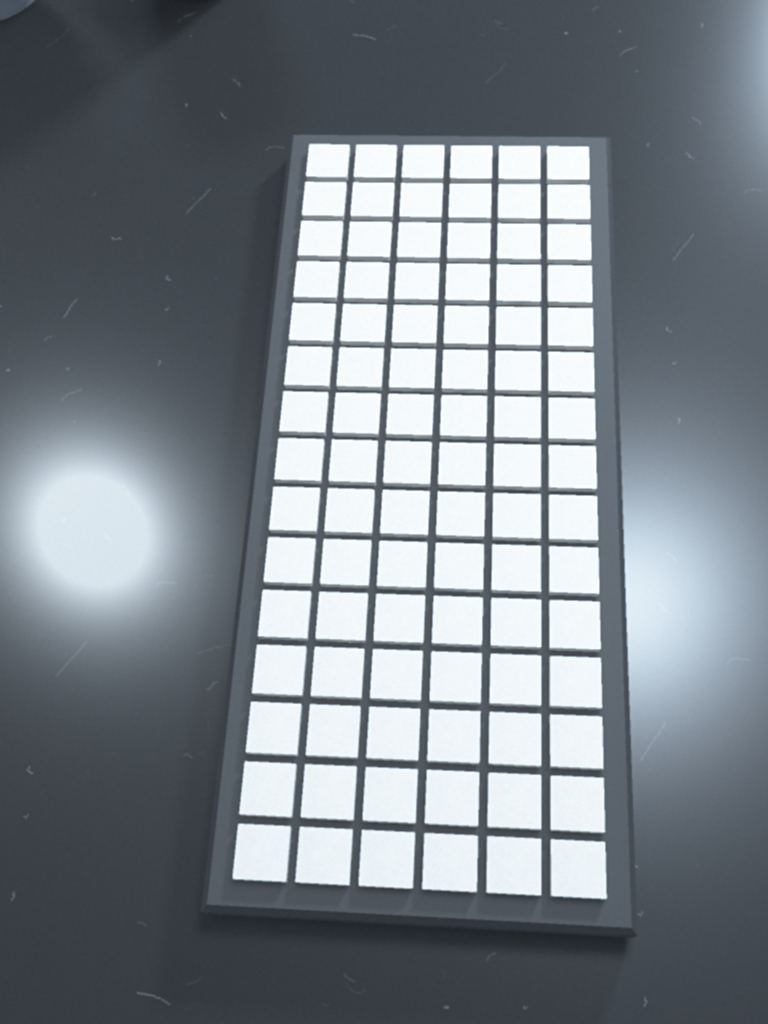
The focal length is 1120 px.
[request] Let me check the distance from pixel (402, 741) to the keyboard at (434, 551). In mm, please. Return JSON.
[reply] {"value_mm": 66}
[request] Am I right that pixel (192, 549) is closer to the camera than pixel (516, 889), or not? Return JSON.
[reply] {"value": false}
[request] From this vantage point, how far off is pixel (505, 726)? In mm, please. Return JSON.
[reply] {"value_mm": 350}
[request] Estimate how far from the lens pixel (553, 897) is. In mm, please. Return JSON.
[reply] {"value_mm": 331}
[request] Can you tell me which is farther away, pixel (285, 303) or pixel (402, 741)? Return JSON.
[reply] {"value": "pixel (285, 303)"}
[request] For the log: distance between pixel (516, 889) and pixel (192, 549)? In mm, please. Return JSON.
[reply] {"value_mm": 161}
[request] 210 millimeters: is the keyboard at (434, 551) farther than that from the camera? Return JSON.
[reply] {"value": true}
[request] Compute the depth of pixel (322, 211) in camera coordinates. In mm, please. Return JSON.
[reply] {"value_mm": 435}
